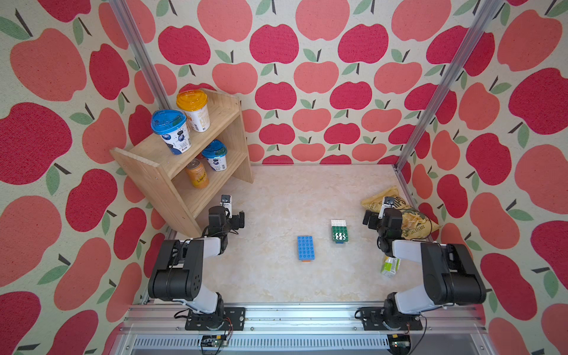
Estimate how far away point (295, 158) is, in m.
1.249
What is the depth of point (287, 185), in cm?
116.3
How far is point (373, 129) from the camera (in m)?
1.104
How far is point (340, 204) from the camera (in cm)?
107.9
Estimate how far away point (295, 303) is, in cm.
80.3
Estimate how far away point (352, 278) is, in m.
0.851
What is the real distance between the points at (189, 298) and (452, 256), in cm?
61.1
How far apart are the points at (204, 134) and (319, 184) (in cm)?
64.6
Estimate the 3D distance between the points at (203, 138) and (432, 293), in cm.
75.5
